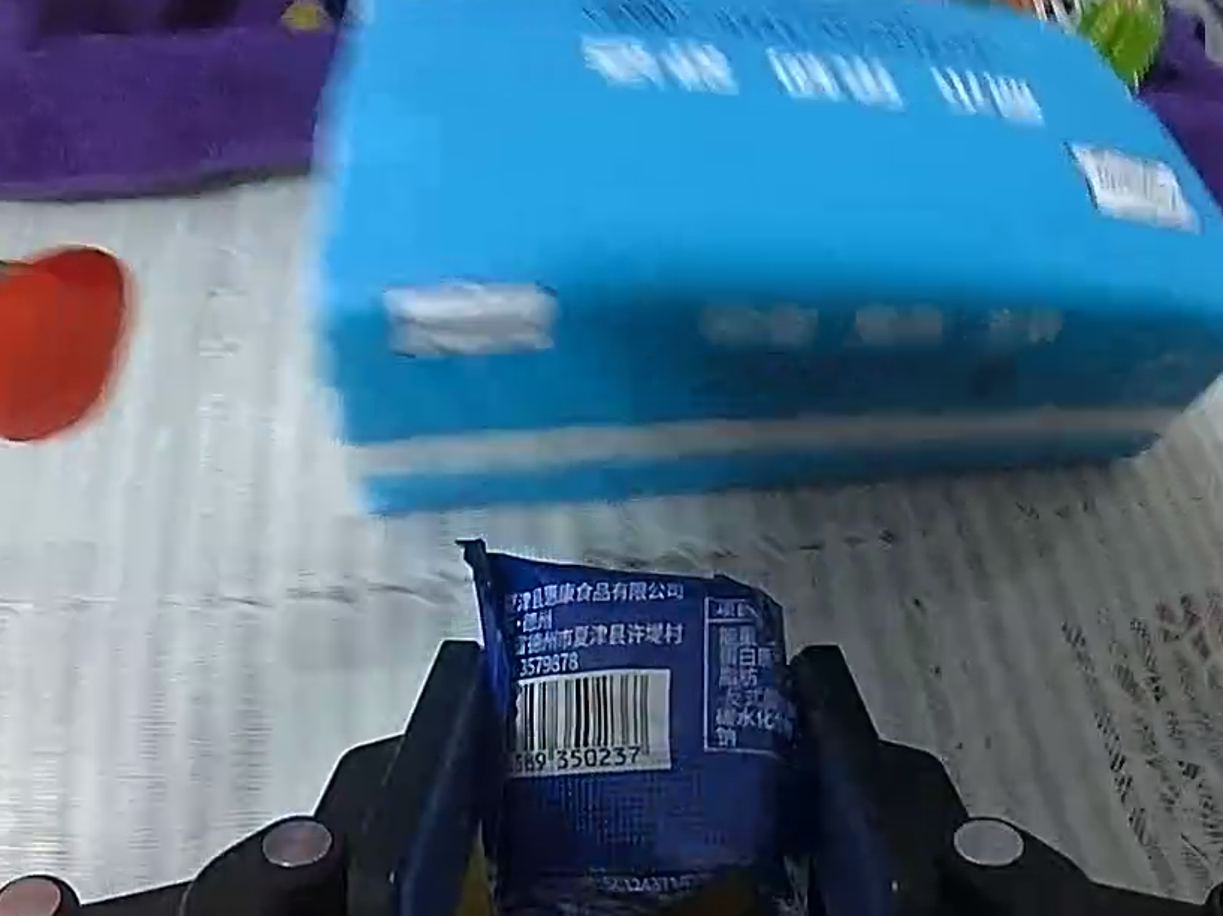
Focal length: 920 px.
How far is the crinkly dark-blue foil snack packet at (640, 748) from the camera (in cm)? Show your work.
True span ≈ 3.4 cm
Edges: (500, 759), (796, 738)
Span in the image = √((796 - 500)² + (759 - 738)²) = 297 px
Depth = focal length × true span / span in the image = 920 × 3.4 / 297 = 10.5 cm
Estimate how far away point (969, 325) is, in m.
0.123
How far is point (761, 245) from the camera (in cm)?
11.4
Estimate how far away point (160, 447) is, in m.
0.149
